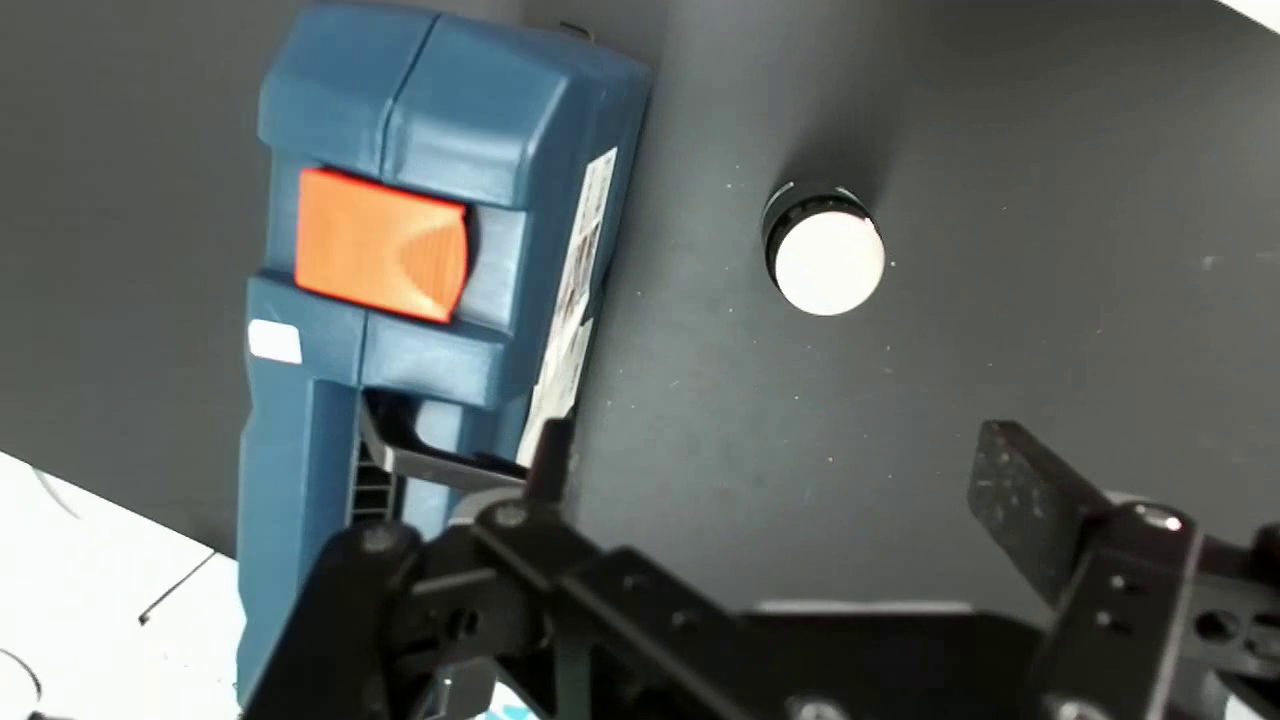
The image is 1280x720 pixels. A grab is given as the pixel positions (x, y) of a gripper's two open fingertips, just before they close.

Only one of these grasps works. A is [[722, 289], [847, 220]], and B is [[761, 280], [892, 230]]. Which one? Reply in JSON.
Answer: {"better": "B", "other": "finger_hits_object"}

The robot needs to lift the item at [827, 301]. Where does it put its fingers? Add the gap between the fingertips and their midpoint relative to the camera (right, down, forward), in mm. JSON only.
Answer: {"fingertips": [[758, 279], [891, 214]], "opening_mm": 77, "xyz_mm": [98, -64, 401]}

